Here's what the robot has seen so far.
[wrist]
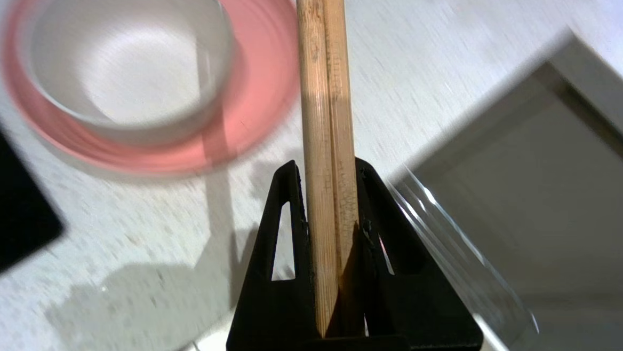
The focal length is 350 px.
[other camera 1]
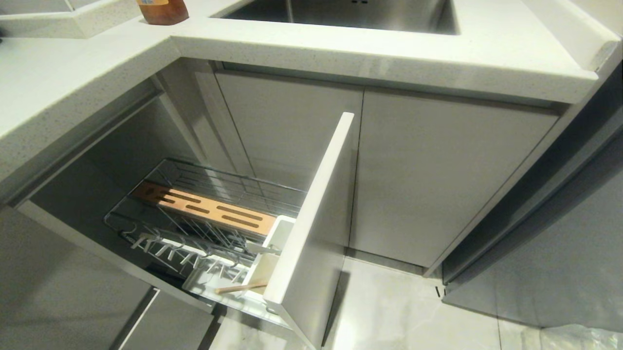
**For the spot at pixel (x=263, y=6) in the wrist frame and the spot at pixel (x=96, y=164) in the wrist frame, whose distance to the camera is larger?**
the spot at pixel (x=263, y=6) in the wrist frame

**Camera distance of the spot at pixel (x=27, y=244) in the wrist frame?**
roughly 8.4 in

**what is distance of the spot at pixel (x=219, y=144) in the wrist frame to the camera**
roughly 10.1 in

